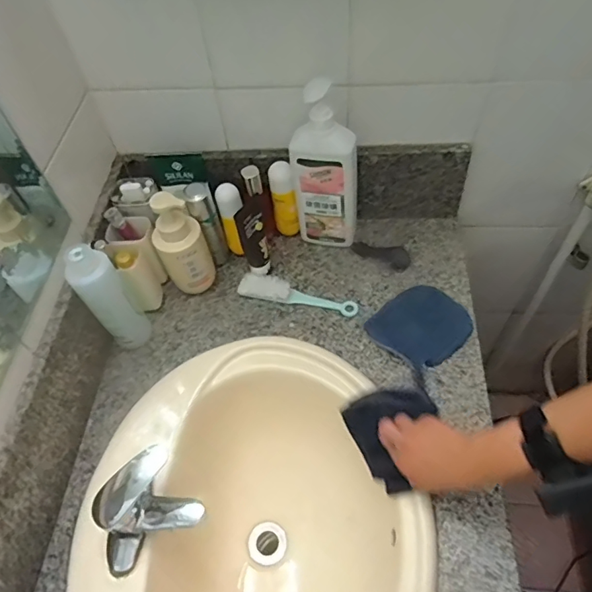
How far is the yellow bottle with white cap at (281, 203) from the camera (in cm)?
83.1
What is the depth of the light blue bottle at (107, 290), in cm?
71.8
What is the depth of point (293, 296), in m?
0.803
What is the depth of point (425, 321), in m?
0.762
